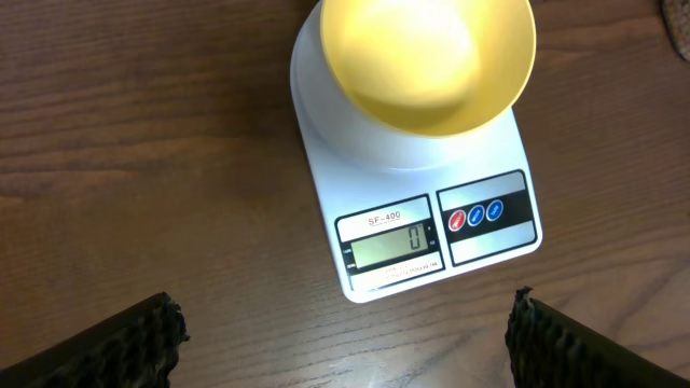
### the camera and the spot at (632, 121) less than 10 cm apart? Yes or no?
No

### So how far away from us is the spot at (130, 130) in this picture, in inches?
~9.8 in

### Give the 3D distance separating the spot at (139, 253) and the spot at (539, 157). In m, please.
~0.308 m

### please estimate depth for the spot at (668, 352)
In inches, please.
~10.8 in

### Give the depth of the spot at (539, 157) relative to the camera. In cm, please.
~27.7 cm

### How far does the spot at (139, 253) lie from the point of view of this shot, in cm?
~24.3 cm

